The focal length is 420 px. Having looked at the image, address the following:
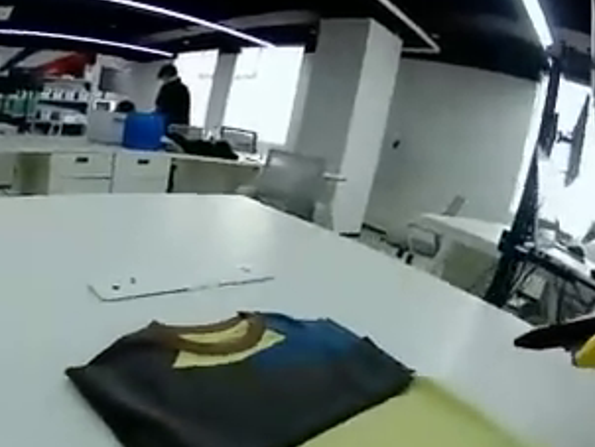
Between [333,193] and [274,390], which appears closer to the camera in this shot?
[274,390]

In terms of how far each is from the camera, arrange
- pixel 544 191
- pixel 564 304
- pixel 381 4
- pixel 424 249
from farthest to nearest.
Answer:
1. pixel 381 4
2. pixel 424 249
3. pixel 564 304
4. pixel 544 191

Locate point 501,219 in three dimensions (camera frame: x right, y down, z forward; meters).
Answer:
(2.382, -0.139, 4.472)

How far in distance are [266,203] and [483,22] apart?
3.178 metres

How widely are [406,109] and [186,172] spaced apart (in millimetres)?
3430

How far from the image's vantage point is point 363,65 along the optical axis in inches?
169.80

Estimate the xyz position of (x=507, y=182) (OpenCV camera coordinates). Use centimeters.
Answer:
(245.1, -57.7, 444.0)

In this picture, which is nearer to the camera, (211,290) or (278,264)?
(211,290)

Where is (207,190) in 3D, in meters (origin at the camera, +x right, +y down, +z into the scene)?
(-0.638, -0.251, 2.963)

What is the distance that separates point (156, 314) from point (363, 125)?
4384 millimetres

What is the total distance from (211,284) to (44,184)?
1987mm

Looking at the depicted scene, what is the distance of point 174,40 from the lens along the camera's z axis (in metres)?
6.328

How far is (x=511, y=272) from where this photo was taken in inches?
41.51

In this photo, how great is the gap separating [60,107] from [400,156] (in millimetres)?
4479

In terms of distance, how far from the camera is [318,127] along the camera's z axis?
4.655 m

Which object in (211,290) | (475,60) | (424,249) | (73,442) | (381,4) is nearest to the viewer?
(73,442)

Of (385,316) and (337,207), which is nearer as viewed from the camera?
(385,316)

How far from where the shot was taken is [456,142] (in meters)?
4.806

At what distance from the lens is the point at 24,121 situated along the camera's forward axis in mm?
4444

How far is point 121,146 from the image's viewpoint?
255.9 centimetres

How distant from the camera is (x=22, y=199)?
0.816 metres

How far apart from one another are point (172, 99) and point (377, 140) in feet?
7.783

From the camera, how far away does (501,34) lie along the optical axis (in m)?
3.922
